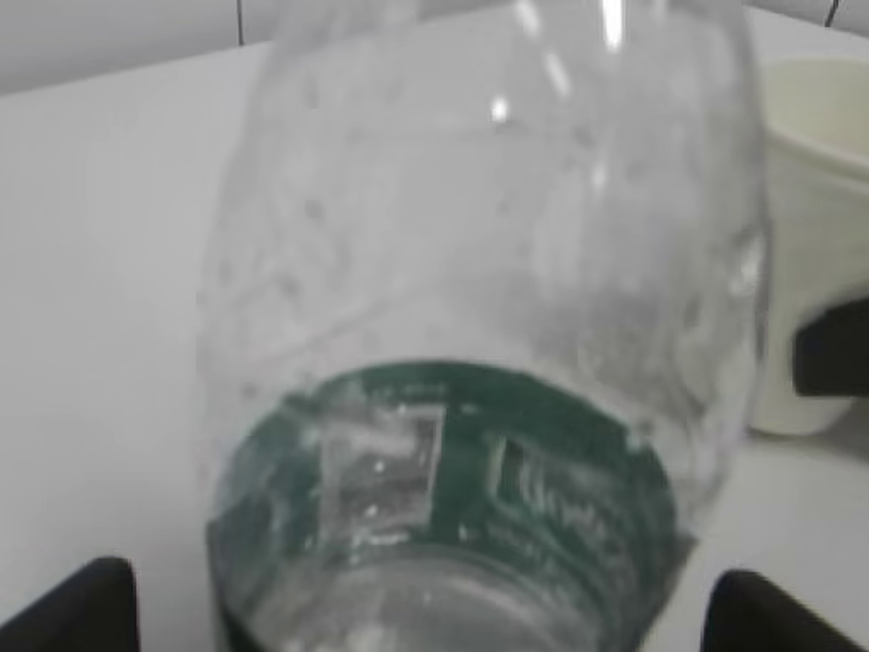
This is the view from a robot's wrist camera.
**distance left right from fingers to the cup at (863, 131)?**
About 126 millimeters right, I think.

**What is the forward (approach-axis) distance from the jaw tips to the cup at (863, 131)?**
154 millimeters.

